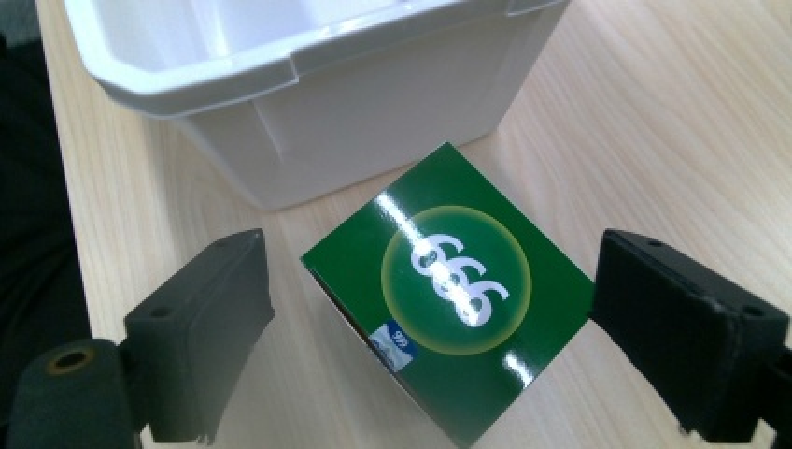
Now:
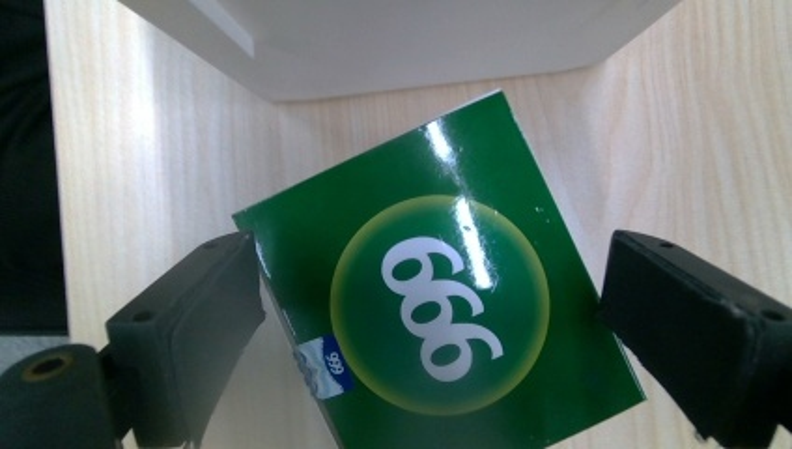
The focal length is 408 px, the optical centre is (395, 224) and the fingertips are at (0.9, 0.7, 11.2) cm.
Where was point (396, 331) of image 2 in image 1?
[435, 302]
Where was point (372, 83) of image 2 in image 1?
[349, 176]
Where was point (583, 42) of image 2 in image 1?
[481, 114]
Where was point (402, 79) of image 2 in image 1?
[369, 168]
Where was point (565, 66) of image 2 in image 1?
[473, 136]
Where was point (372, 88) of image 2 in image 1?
[349, 181]
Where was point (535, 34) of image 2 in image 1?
[451, 114]
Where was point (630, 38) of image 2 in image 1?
[508, 105]
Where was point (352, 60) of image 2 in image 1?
[339, 157]
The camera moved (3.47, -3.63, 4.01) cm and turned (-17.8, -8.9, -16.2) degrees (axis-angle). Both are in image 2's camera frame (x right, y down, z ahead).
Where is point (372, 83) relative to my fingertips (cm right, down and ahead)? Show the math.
Same point in image 1: (349, 176)
Lens distortion: small
With the camera's turn undone = (349, 176) rotated by (17.8, 8.9, 16.2) degrees = (447, 37)
Disparity in x = 447 - 372 = 75 px
Pixels from centre = 447 - 395 = 52 px
Depth = (focal length · move right - pixels from centre · move ahead) / disparity = (408 · 3.47 - 52 · 4.01) / 75 = (1415.76 - 208.52) / 75 = 1207.24 / 75 = 16.1 cm
Right of the camera = (x - centre x) · depth / focal length = (372 - 395) · 16.1 / 408 = -0.9 cm
Down from the camera = (y - centre y) · depth / focal length = (83 - 224) · 16.1 / 408 = -5.6 cm
Offset = (right, down, depth) - fingertips = (-0.9, -5.6, 16.1) - (0.9, 0.7, 11.2) = (-1.8, -6.3, 4.9) cm
Between the fingers? no
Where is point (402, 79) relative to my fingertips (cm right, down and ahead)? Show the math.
Same point in image 1: (369, 168)
Lens distortion: small
With the camera's turn undone = (369, 168) rotated by (17.8, 8.9, 16.2) degrees = (471, 33)
Disparity in x = 471 - 402 = 69 px
Pixels from centre = 471 - 395 = 76 px
Depth = (focal length · move right - pixels from centre · move ahead) / disparity = (408 · 3.47 - 76 · 4.01) / 69 = (1415.76 - 304.76) / 69 = 1111 / 69 = 16.1 cm
Right of the camera = (x - centre x) · depth / focal length = (402 - 395) · 16.1 / 408 = 0.3 cm
Down from the camera = (y - centre y) · depth / focal length = (79 - 224) · 16.1 / 408 = -5.7 cm
Offset = (right, down, depth) - fingertips = (0.3, -5.7, 16.1) - (0.9, 0.7, 11.2) = (-0.6, -6.4, 4.9) cm
Between the fingers? no
